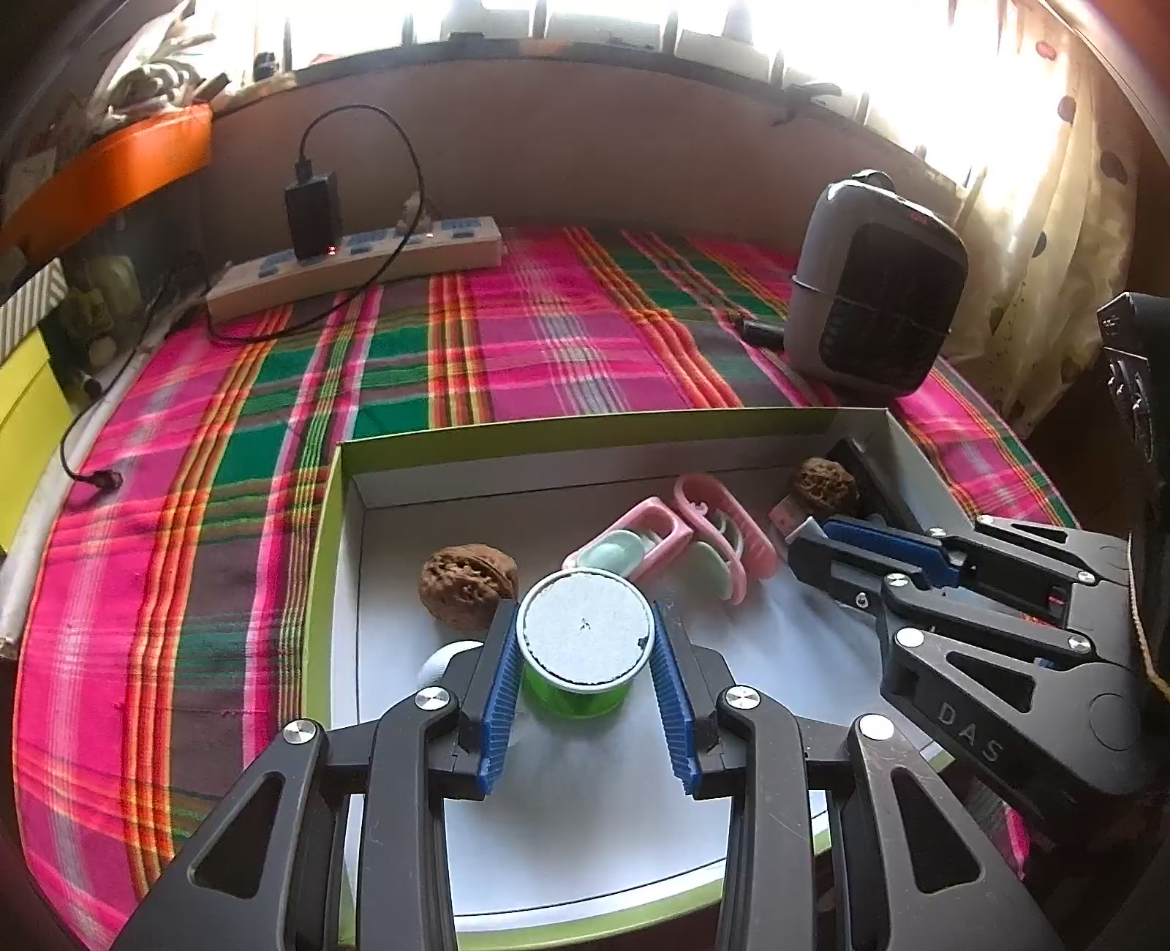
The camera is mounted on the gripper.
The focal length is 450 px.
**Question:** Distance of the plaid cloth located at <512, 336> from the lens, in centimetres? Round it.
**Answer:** 25 cm

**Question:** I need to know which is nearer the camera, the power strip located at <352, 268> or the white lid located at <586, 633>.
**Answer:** the white lid

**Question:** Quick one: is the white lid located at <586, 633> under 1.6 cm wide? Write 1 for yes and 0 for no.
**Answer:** 0

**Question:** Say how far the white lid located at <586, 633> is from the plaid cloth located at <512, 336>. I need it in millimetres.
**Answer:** 196 mm

